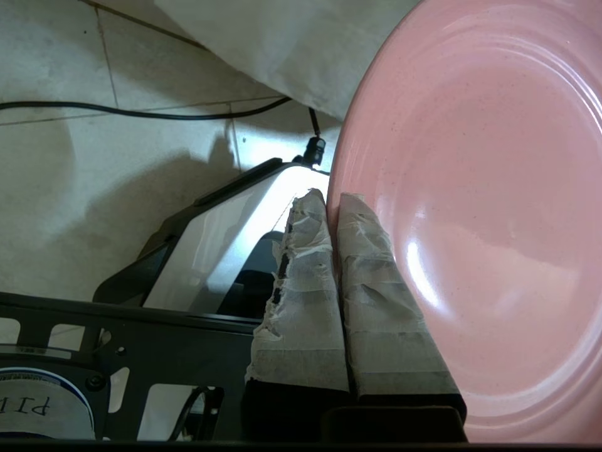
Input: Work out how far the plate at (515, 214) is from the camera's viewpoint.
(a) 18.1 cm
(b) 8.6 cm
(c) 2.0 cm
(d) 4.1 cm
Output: (a)
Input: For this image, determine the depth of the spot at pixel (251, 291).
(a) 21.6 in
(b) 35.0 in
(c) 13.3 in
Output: (a)
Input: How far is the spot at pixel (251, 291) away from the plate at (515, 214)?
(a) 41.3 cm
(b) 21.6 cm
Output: (a)
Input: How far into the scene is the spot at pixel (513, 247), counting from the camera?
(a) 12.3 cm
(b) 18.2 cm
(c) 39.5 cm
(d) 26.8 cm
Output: (b)
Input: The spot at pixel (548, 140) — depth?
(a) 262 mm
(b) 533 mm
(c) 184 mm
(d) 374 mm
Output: (c)
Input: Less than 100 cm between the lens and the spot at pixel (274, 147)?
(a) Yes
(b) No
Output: (a)
